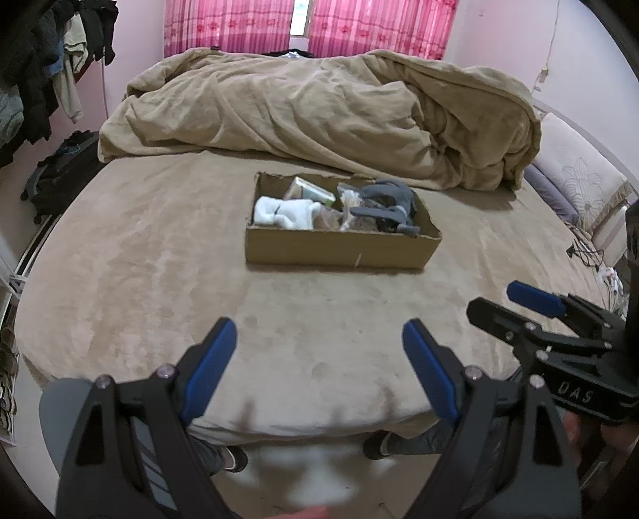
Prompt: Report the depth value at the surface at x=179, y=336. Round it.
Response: 23 centimetres.

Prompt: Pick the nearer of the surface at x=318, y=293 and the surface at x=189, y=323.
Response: The surface at x=189, y=323.

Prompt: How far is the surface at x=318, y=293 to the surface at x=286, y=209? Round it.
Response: 11 centimetres.

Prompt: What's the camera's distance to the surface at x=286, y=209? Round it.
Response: 29 centimetres.

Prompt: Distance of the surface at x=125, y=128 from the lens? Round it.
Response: 42 centimetres.

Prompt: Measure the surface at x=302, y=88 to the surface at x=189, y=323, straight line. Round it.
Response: 50 centimetres.

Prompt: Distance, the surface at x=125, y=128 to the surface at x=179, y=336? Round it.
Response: 58 centimetres.

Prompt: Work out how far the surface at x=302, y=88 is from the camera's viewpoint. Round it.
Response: 44 centimetres.

